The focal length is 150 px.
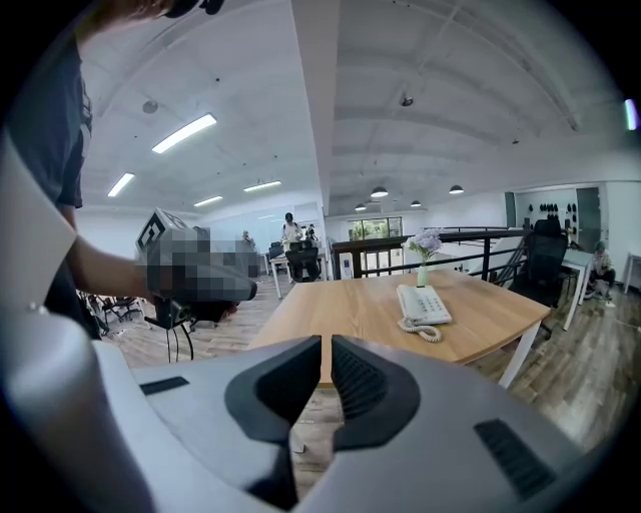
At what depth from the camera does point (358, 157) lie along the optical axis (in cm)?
407.0

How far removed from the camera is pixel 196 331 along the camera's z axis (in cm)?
177.2

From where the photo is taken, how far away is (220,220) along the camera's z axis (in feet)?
16.751

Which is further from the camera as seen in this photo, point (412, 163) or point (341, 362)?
point (412, 163)

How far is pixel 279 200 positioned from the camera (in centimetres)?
527.9

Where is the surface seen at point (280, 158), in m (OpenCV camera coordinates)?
(-1.208, -2.879, 3.770)

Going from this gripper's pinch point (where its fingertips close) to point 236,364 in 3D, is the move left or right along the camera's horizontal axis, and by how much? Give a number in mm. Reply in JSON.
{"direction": "left", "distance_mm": 31}

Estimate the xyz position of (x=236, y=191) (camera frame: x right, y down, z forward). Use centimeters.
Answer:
(-315.9, -248.1, 482.9)

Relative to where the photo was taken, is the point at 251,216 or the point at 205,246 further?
the point at 251,216

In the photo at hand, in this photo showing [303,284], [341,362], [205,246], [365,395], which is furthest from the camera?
[303,284]

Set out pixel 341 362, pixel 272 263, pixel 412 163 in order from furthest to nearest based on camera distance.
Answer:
pixel 412 163 → pixel 272 263 → pixel 341 362

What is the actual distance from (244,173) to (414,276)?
17.123 ft

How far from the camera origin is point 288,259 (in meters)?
2.409

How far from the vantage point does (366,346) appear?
85mm

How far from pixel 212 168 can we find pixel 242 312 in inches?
161.01

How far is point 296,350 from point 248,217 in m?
6.065

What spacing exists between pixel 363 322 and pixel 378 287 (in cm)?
37.3

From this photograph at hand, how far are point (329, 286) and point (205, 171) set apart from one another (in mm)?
5060

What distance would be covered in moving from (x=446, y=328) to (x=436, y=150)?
5.536 metres

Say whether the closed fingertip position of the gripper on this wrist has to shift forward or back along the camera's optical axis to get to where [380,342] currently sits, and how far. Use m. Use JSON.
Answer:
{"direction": "forward", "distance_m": 0.305}

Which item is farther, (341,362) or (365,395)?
(341,362)

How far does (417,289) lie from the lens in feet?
1.931

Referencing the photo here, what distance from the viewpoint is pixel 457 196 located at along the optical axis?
4746mm

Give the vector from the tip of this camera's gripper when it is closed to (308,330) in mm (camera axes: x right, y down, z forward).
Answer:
(-46, 208, 423)

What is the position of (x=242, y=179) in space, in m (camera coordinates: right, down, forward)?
(-2.662, -2.645, 4.331)

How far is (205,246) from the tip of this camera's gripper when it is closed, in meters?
0.215

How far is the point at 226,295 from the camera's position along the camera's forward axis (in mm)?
157
